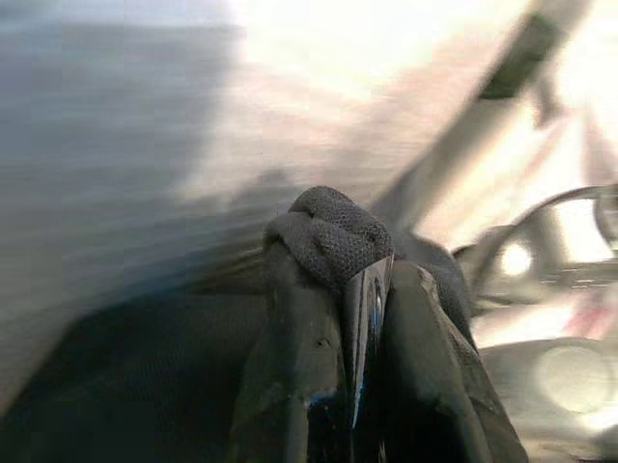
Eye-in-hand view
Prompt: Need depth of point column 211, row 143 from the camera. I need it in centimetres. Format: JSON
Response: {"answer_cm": 10.1}

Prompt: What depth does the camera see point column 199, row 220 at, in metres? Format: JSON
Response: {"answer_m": 0.127}

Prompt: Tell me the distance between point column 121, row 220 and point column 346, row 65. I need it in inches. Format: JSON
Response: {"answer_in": 3.0}

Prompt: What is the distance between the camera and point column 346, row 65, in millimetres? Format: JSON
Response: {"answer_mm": 113}

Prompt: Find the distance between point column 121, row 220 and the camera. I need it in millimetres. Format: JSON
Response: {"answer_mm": 103}

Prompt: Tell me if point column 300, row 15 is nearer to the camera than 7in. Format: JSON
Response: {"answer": true}

